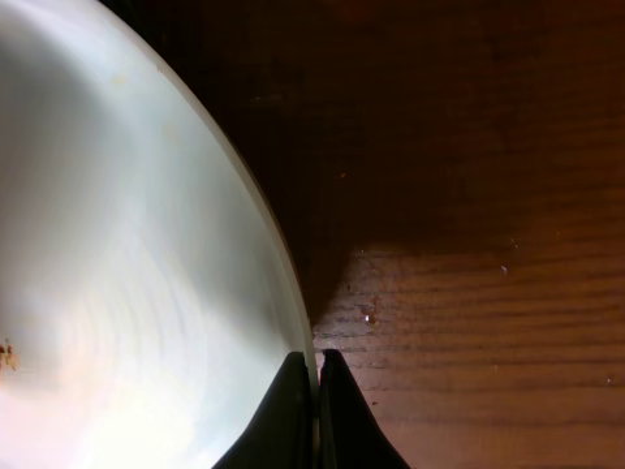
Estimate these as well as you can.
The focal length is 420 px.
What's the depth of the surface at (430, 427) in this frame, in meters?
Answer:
Close to 0.142 m.
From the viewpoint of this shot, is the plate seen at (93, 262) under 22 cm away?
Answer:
Yes
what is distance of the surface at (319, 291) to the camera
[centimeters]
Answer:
Roughly 13.2 cm.
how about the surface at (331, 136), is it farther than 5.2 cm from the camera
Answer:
Yes
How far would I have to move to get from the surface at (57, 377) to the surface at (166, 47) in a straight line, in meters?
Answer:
0.106 m
